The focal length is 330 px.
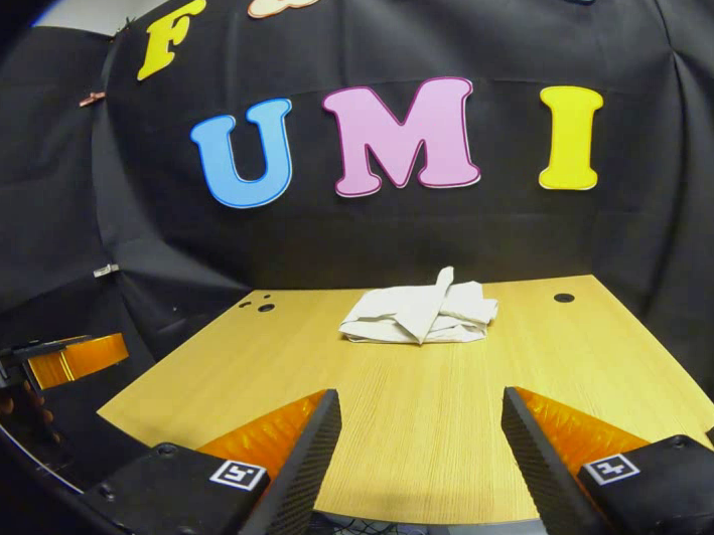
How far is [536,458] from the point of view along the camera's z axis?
0.081 metres

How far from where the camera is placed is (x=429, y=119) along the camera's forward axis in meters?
0.587

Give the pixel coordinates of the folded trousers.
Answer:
(420, 319)

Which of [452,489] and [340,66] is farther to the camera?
[340,66]

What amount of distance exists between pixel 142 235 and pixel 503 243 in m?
1.050

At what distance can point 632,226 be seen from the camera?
1.907 feet

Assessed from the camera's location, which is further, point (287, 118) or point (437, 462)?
point (287, 118)

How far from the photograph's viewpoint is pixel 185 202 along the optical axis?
32.64 inches

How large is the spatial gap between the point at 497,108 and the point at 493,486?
730mm

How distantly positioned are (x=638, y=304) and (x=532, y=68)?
76.5 cm

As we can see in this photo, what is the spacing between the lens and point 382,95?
0.580 m

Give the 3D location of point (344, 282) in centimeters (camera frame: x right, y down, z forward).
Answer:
(-3.3, 4.4, 85.3)

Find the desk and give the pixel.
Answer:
(415, 427)

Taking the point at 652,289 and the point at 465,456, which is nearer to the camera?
the point at 465,456

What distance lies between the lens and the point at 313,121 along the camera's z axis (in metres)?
0.647

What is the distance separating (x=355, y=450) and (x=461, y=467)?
135 mm

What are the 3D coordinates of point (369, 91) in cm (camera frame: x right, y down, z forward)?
(0.9, -41.4, 58.0)

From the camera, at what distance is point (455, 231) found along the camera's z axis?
716mm

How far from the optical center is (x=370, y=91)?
579 mm
